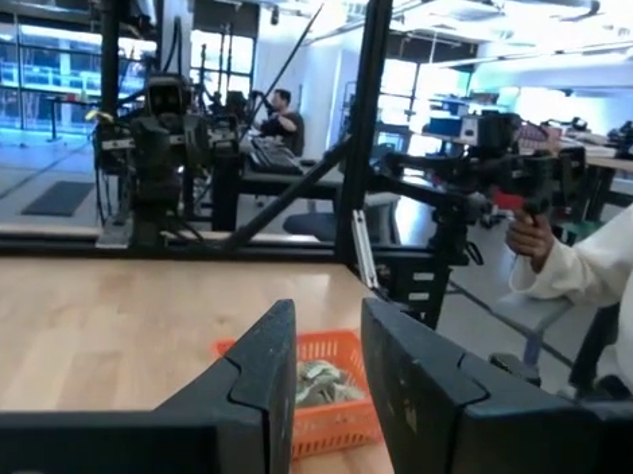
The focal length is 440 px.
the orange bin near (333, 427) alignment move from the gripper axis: 2.8 cm to the right, 20.9 cm down
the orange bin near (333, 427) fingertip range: 27.7 cm
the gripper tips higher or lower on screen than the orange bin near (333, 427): higher
